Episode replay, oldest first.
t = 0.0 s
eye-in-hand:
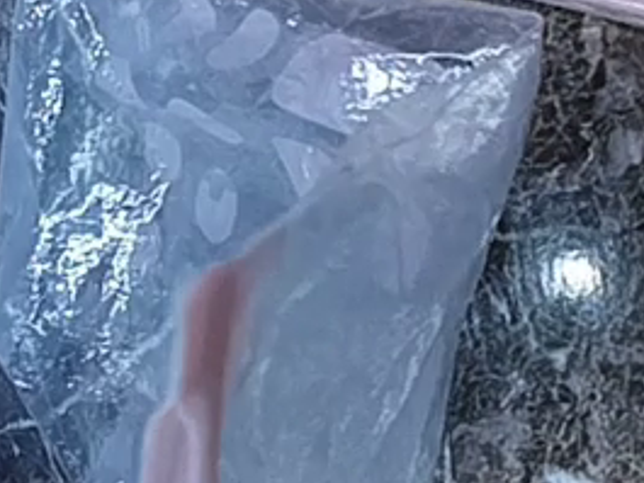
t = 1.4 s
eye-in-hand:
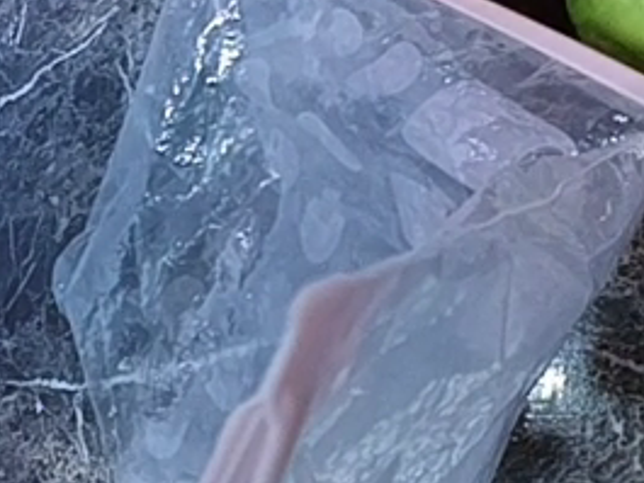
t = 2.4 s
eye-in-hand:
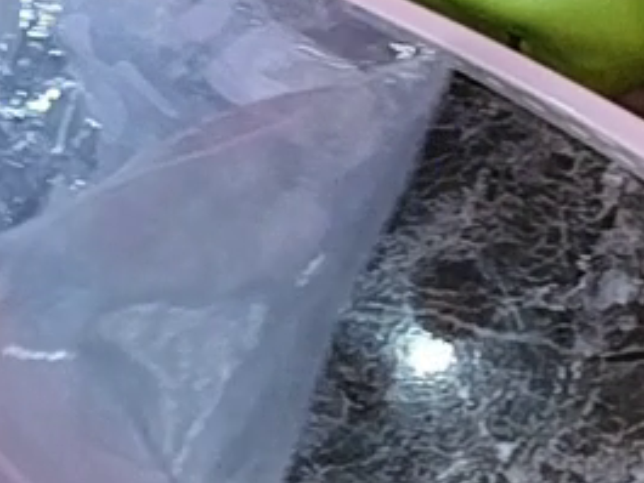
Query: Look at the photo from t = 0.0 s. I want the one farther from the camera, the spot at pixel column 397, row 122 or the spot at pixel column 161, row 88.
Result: spot at pixel column 161, row 88
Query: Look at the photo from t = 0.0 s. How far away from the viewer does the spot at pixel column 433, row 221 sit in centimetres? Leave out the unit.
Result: 22.0
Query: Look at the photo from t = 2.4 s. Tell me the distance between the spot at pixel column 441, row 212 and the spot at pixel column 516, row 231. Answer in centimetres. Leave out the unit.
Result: 2.6
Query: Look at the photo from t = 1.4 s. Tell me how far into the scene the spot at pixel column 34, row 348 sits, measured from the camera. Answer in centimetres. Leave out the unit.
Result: 45.9
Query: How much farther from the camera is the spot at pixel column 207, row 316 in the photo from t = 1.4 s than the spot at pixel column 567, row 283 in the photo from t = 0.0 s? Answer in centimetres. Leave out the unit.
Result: 15.8
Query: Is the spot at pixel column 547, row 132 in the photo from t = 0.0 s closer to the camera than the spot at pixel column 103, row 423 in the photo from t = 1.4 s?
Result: yes
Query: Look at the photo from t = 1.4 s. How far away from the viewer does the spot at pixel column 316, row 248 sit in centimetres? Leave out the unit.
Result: 31.6
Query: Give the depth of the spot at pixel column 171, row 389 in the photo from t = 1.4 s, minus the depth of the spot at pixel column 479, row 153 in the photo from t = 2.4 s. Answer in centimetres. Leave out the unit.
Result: 11.4
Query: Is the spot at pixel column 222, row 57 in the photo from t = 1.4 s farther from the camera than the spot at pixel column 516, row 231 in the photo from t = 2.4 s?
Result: yes
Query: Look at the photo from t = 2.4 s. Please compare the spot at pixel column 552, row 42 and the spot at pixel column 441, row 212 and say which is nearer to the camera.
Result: spot at pixel column 552, row 42
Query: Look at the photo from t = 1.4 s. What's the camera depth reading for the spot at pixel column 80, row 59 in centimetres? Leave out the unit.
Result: 51.9
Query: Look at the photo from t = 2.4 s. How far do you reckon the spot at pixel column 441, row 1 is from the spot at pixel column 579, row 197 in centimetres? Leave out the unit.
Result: 6.9
